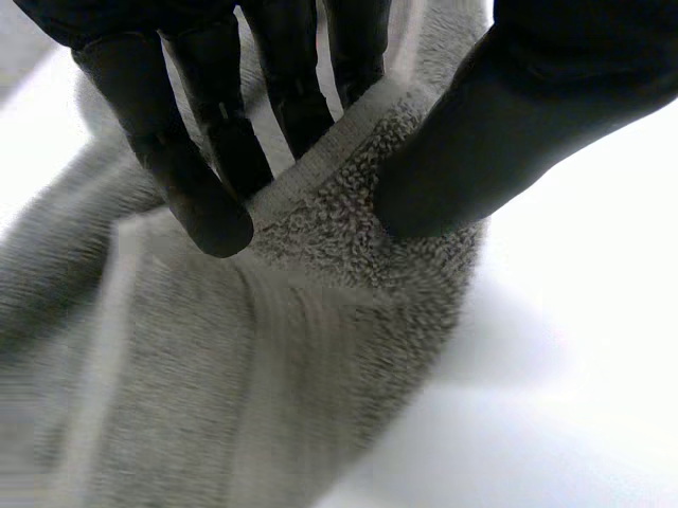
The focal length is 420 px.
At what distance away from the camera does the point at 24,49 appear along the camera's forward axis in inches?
24.50

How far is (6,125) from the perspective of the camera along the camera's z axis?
506mm

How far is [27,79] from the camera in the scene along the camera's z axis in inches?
23.54

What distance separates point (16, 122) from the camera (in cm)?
50.0
